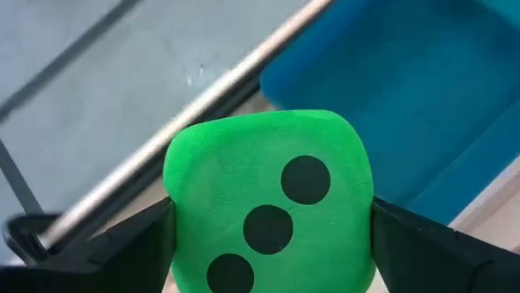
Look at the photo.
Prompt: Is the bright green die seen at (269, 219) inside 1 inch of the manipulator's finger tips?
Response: yes

